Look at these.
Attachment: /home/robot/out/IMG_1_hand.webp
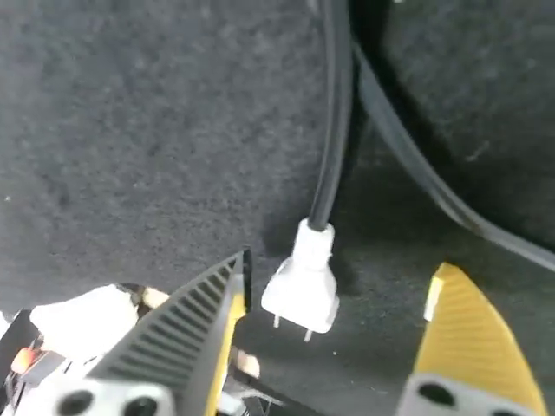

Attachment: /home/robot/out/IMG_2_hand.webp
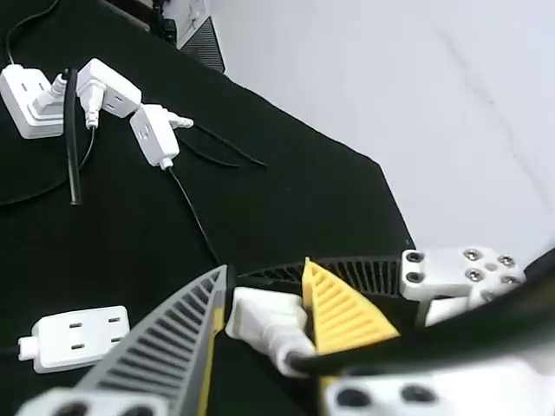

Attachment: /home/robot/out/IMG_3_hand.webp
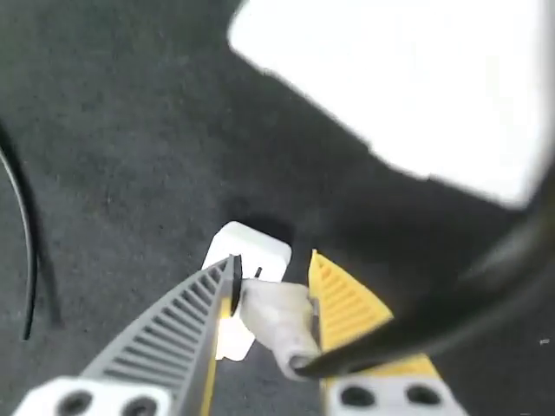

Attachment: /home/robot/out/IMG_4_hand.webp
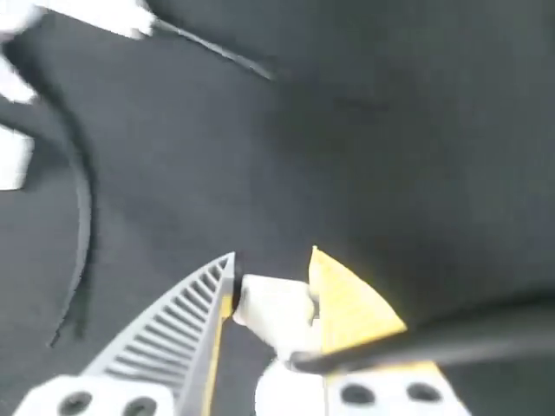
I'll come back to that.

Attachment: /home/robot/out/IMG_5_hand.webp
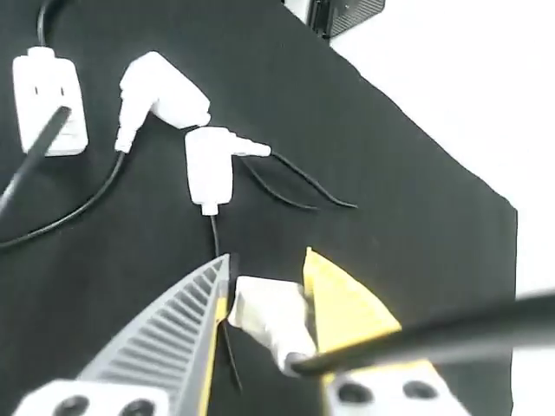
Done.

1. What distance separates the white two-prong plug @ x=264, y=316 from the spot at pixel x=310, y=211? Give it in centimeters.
23.9 centimetres
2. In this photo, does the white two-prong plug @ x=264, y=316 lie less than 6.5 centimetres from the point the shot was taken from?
no
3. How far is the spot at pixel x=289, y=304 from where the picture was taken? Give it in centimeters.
11.1 centimetres
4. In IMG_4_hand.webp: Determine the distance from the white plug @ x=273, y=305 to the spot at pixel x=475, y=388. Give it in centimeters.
14.4 centimetres
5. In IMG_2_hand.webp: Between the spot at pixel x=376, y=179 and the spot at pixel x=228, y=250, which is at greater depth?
the spot at pixel x=376, y=179
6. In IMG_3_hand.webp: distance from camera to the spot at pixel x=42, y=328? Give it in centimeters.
18.9 centimetres
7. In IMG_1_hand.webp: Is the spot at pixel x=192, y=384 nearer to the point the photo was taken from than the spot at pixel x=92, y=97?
yes
